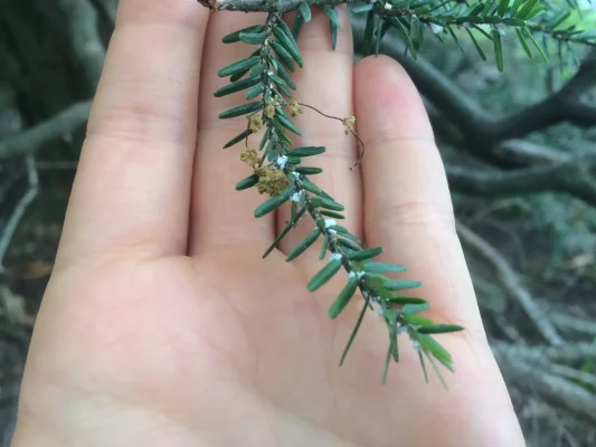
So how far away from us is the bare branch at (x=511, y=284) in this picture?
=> 103.8 cm
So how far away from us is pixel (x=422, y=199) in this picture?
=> 68.3 cm
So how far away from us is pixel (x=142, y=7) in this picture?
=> 70.3 cm
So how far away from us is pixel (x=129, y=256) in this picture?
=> 68.1 cm
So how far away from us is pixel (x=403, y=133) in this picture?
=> 69.6 cm
